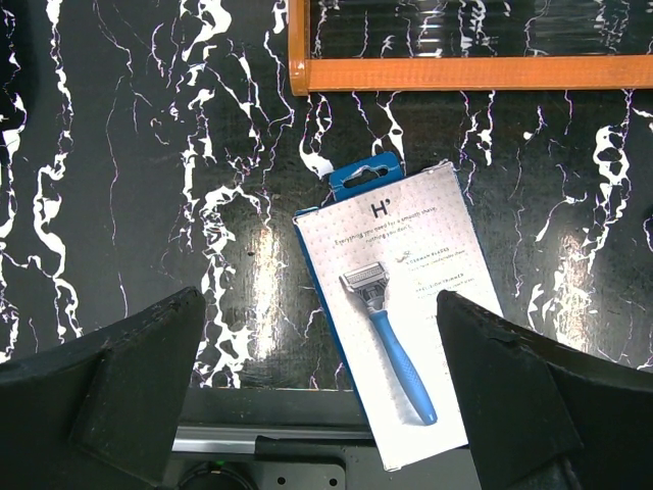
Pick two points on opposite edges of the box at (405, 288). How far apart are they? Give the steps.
Actual size ≈ 20.9 cm
Endpoints: (361, 161), (460, 445)
Size in pixels = √((460 − 361)² + (445 − 161)²) = 301 px
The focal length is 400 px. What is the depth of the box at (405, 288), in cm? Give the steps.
Distance from the camera = focal length × actual size / size in pixels = 400 × 20.9 / 301 = 27.8 cm
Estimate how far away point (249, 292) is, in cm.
30.9
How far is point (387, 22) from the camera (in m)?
0.294
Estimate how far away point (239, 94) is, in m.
0.303
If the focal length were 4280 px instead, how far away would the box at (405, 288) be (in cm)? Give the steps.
Distance from the camera = focal length × actual size / size in pixels = 4280 × 20.9 / 301 = 297.2 cm
